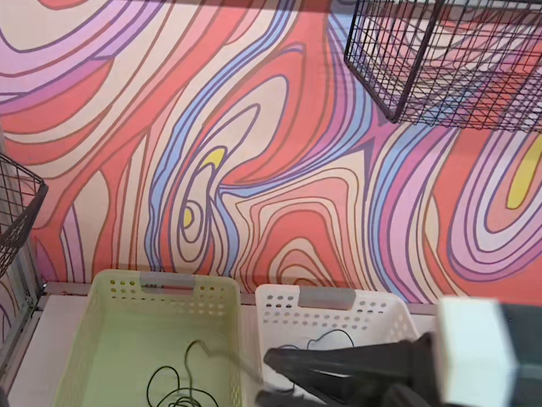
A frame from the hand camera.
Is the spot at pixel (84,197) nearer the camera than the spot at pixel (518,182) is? Yes.
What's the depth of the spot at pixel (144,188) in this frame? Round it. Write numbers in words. Twenty-one inches.
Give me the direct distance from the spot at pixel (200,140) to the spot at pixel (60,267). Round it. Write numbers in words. Thirteen inches.
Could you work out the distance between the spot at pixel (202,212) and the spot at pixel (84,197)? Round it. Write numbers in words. Seven inches.
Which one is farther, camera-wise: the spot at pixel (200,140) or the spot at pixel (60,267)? The spot at pixel (60,267).
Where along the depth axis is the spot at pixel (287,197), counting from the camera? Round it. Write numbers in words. Twenty-three inches.
